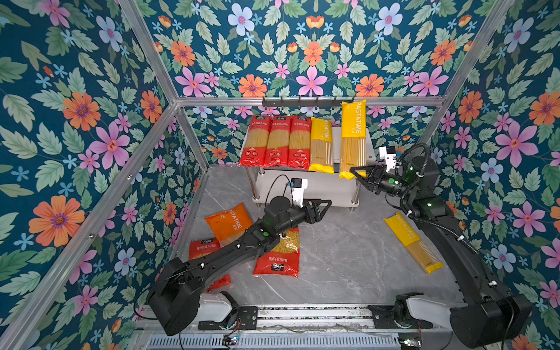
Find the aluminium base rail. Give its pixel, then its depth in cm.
(289, 317), 76.8 cm
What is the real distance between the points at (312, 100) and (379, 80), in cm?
28.7
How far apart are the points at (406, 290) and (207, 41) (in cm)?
118.5
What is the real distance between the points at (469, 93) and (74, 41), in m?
1.282
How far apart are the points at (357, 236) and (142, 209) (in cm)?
87.6
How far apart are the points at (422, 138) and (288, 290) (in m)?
0.970
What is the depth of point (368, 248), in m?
0.933
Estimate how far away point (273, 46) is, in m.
0.787
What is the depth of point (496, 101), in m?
0.724
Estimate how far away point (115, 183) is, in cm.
64.8
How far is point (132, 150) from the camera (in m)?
0.739
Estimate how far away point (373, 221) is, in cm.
100.7
